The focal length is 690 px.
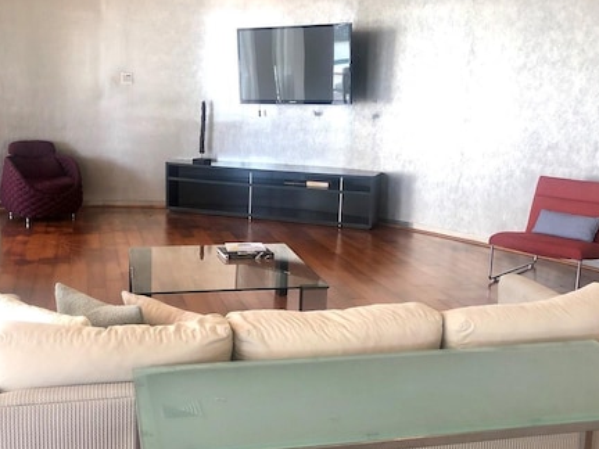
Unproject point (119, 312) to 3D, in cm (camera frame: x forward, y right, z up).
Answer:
(197, -52, -26)

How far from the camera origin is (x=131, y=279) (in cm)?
372

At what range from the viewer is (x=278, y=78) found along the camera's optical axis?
7.34 metres

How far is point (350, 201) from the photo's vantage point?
7.39 meters

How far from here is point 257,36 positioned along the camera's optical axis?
7368 millimetres

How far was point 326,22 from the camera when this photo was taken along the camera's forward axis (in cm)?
728

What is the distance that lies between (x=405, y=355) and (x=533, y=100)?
4696mm

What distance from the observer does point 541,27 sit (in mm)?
5950

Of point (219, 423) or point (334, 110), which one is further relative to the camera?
point (334, 110)

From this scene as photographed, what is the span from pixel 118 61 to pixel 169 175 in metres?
1.43

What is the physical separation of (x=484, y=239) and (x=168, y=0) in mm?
4329

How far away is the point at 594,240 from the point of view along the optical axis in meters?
5.05

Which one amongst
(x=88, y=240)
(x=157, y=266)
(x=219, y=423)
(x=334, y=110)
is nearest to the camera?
(x=219, y=423)

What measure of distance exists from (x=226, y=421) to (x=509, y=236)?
3.97m

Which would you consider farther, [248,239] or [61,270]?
[248,239]

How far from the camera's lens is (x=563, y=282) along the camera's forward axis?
530 centimetres

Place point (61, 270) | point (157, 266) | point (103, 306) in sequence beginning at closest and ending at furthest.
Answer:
point (103, 306) < point (157, 266) < point (61, 270)

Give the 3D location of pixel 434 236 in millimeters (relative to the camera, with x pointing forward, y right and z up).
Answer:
(6888, 1333, -115)

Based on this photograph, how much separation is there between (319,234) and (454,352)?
15.8 ft

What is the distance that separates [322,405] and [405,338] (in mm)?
494

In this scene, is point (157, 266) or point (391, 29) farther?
point (391, 29)

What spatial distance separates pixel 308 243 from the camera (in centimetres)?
642

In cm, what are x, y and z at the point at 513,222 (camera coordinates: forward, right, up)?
(635, 194, 2)
